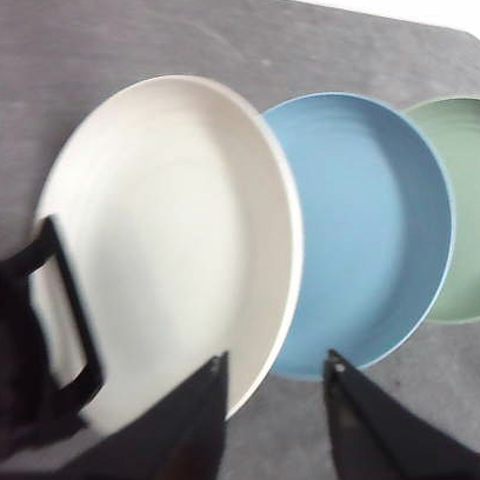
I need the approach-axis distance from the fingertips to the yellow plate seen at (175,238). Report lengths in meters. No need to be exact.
I'd say 0.19 meters.
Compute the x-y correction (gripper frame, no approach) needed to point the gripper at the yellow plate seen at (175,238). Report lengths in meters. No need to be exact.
The gripper should go 0.06 meters left and 0.03 meters down.
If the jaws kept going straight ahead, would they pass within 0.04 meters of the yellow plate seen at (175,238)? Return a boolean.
false
